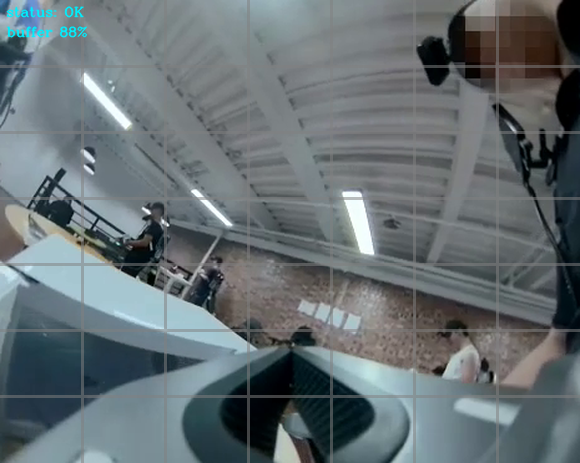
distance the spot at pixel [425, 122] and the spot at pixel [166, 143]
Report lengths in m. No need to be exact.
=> 4.1 m
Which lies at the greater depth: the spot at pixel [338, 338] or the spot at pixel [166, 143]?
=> The spot at pixel [166, 143]
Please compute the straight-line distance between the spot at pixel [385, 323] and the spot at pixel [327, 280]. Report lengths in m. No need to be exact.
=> 1.2 m
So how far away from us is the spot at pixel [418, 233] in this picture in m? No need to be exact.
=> 2.4 m
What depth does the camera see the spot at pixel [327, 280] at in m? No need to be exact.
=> 3.3 m
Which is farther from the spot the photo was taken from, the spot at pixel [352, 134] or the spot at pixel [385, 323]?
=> The spot at pixel [385, 323]
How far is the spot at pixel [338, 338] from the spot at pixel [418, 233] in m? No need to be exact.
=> 2.0 m
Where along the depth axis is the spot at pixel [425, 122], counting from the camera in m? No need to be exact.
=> 1.3 m
